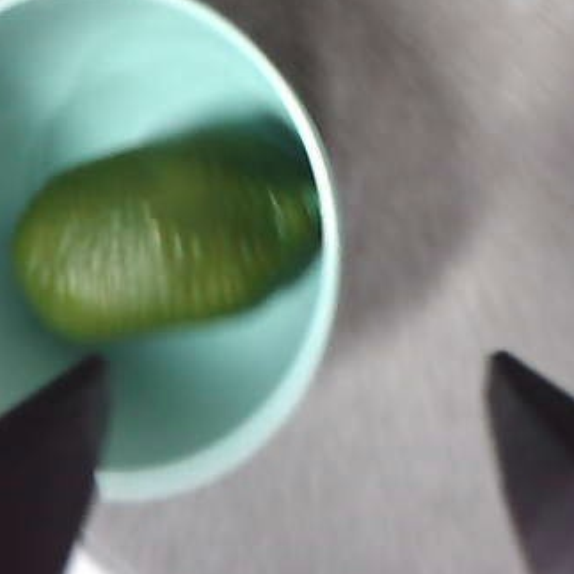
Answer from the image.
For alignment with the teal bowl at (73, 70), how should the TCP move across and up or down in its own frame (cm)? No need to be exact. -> 6 left, then 2 up
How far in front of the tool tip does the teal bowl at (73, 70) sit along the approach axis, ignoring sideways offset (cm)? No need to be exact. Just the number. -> 11
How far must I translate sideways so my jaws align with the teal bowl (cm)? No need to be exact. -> 6 left
